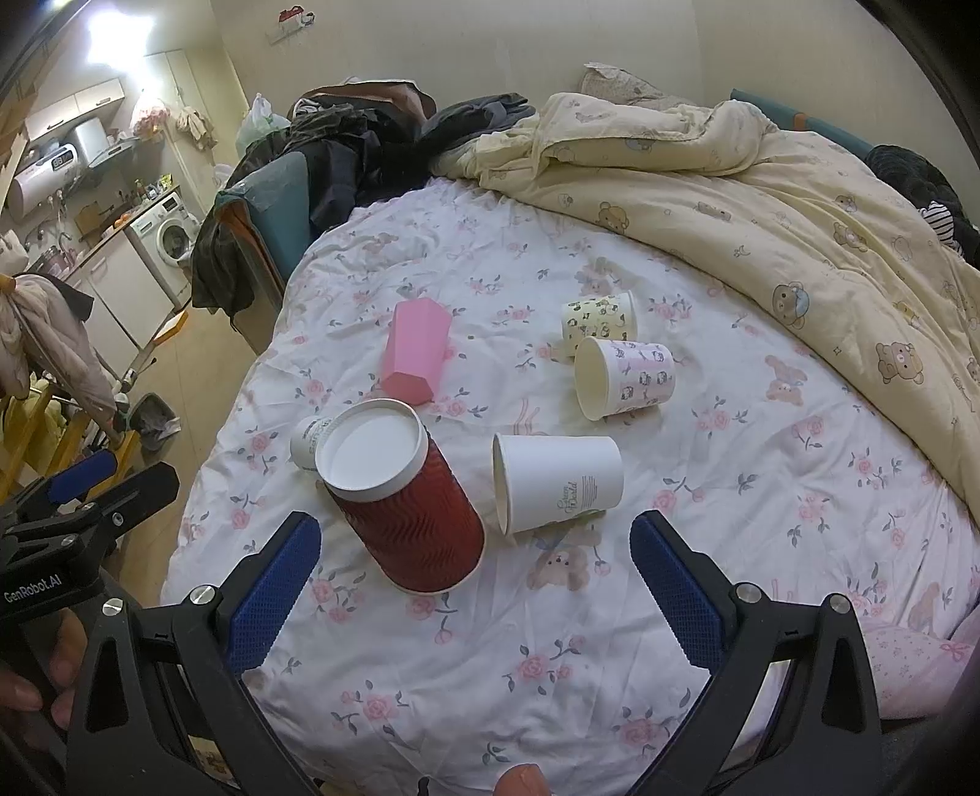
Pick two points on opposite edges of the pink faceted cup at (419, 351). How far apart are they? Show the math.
Real size ≈ 5.9 cm
Edge pixels: (386, 344), (445, 357)
Size in the image = √((445 − 386)² + (357 − 344)²) = 60 px
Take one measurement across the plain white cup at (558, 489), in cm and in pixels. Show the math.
Real size ≈ 5.6 cm
Edge pixels: (558, 436), (558, 522)
Size in the image = 522 − 436 = 86 px
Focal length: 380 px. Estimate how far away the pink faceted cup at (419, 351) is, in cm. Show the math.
Distance = focal length × real size / size in the image = 380 × 5.9 / 60 = 37.4 cm
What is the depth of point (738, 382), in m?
0.29
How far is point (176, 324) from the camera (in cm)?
182.4
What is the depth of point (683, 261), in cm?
42.0
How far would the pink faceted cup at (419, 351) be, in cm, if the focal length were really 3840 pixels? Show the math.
Distance = focal length × real size / size in the image = 3840 × 5.9 / 60 = 377.6 cm
